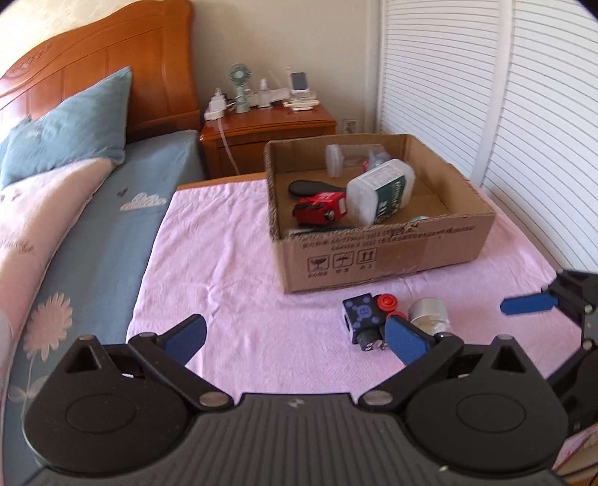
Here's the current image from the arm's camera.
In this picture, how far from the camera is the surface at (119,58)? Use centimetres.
74.8
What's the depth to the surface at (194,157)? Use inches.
33.4
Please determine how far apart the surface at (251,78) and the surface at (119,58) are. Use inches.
23.7
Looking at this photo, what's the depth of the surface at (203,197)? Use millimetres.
441
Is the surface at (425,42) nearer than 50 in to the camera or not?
Yep
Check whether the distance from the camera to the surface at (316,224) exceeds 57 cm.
Nope
